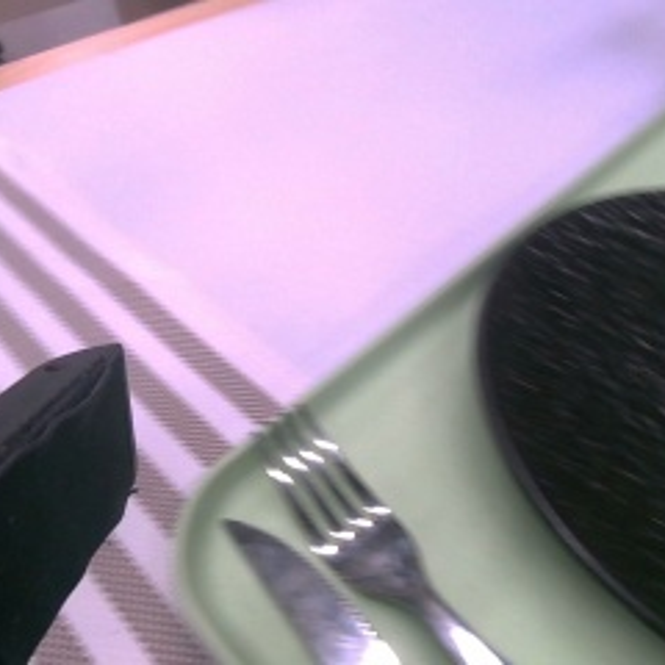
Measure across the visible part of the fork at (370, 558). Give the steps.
True size ≈ 2.4 cm
Edges: (344, 581), (406, 530)
Apparent size = √((406 - 344)² + (581 - 530)²) = 80 px
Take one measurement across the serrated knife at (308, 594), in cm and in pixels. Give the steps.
True size ≈ 1.3 cm
Edges: (286, 613), (324, 581)
Apparent size = √((324 - 286)² + (613 - 581)²) = 50 px
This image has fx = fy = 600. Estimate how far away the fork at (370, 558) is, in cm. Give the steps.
Depth = focal length · true size / apparent size = 600 · 2.4 / 80 = 18.0 cm
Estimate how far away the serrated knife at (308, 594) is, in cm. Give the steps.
Depth = focal length · true size / apparent size = 600 · 1.3 / 50 = 15.6 cm
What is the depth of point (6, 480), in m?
0.062
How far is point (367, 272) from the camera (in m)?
0.265
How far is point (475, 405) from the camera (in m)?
0.212
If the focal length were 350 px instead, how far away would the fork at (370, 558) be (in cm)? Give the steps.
Depth = focal length · true size / apparent size = 350 · 2.4 / 80 = 10.5 cm
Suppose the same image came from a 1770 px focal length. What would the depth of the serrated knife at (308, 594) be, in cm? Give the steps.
Depth = focal length · true size / apparent size = 1770 · 1.3 / 50 = 46.0 cm
